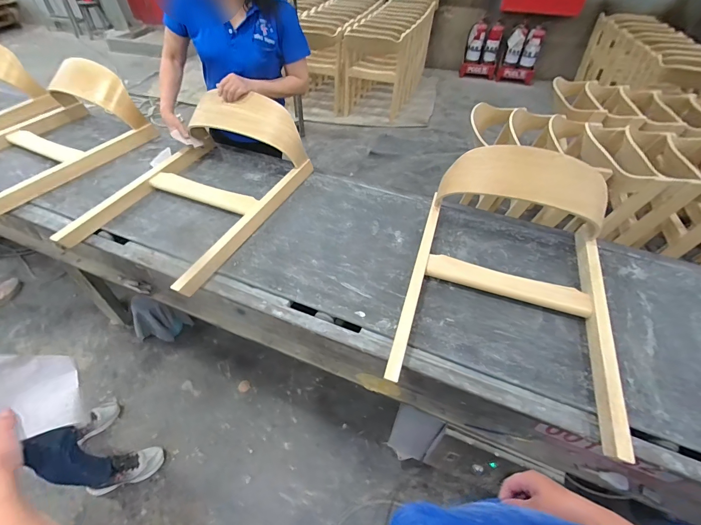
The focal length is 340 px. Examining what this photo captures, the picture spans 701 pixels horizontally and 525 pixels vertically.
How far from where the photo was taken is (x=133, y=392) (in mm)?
1448

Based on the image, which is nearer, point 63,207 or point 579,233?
point 579,233

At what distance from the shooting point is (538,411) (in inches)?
29.23

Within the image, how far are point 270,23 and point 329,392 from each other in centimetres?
147.0

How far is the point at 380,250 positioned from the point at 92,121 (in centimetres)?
158.5

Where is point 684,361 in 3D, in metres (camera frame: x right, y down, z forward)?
(0.834, 0.246, 0.837)

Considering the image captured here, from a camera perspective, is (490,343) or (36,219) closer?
(490,343)

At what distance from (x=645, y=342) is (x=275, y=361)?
1.345 meters

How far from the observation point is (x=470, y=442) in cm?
90.2

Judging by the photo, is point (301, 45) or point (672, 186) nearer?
point (301, 45)

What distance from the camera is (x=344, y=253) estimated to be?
1055 mm

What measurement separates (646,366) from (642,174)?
1.085 metres

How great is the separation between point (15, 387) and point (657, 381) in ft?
4.039

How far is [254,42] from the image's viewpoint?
3.894 feet

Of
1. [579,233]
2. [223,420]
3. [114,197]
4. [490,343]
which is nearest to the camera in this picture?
[490,343]

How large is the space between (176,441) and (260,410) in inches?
13.40

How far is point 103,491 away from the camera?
121.8cm

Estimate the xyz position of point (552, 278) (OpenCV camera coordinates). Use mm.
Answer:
(605, 47, 1004)

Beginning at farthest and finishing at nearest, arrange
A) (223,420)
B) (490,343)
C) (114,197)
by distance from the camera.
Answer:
(223,420) > (114,197) > (490,343)

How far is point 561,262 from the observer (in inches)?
40.82

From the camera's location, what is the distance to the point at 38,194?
1200 mm

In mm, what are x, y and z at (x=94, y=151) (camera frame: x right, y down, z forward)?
(-1003, -434, 1312)

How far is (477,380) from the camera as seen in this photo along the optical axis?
0.797 meters
